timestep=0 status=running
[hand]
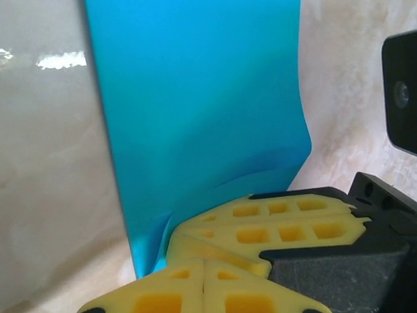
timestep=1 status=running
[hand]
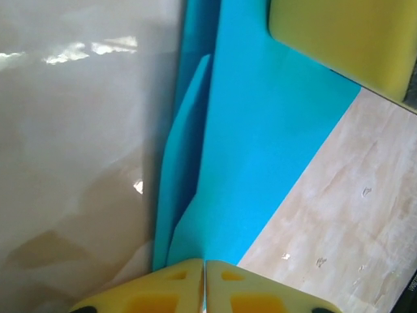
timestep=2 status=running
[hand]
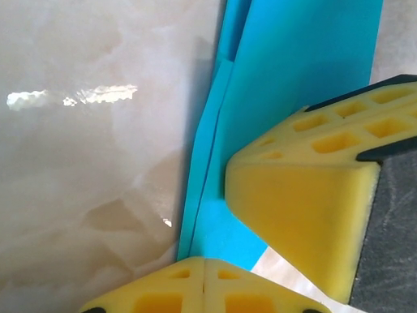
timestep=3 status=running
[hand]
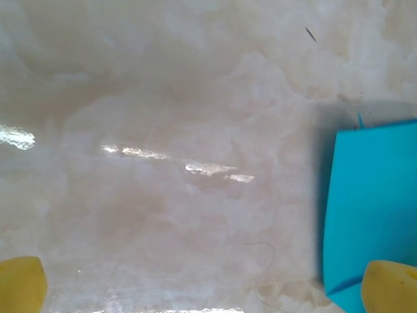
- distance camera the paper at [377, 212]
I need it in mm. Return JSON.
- {"result_mm": 208}
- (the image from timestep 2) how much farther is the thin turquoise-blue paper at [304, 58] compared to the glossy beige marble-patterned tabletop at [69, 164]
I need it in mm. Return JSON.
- {"result_mm": 45}
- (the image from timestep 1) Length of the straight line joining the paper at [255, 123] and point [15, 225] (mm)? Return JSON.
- {"result_mm": 66}
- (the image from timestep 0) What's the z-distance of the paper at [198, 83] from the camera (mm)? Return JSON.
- {"result_mm": 103}
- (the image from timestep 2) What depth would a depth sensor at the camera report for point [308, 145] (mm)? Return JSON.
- {"result_mm": 80}
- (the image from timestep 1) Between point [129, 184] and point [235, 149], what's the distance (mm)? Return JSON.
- {"result_mm": 34}
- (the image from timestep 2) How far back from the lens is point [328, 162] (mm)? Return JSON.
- {"result_mm": 66}
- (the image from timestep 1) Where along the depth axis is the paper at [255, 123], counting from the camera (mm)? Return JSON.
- {"result_mm": 96}
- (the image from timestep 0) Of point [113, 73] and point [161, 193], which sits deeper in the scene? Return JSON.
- {"result": "point [161, 193]"}
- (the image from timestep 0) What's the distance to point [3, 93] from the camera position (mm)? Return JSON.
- {"result_mm": 65}
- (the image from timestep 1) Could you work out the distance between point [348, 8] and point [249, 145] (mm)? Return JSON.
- {"result_mm": 45}
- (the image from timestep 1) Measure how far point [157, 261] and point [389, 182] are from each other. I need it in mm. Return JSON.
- {"result_mm": 192}
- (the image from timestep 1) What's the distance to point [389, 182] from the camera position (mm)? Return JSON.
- {"result_mm": 218}
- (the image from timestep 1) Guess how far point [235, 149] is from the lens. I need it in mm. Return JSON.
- {"result_mm": 92}
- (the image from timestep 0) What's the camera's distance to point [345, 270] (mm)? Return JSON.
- {"result_mm": 84}
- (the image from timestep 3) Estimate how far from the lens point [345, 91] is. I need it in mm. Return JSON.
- {"result_mm": 187}
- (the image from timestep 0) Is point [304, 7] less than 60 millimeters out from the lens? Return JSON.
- {"result": false}
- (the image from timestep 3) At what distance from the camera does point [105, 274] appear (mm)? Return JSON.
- {"result_mm": 144}
